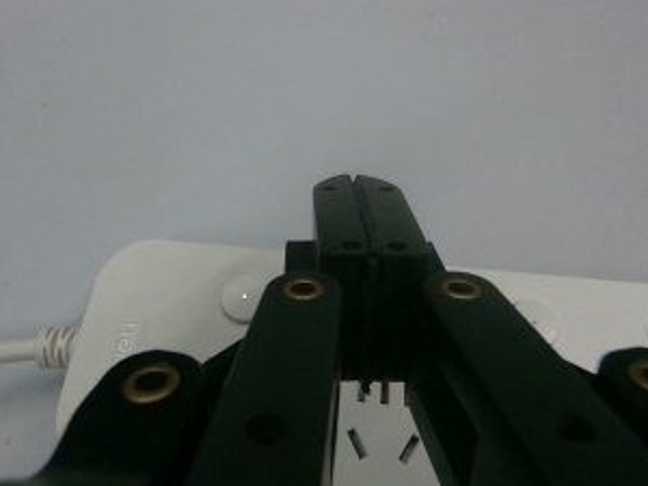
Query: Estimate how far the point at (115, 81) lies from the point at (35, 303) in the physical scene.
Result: 11.4 cm
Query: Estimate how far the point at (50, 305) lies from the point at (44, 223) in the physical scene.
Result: 3.7 cm
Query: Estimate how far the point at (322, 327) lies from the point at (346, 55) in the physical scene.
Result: 19.6 cm
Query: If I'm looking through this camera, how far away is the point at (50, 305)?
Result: 17.2 cm
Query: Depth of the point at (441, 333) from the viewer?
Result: 7.0 cm
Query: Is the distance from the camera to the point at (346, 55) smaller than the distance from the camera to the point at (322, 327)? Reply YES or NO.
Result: NO
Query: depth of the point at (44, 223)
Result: 18.8 cm
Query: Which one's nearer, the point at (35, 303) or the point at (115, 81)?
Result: The point at (35, 303)
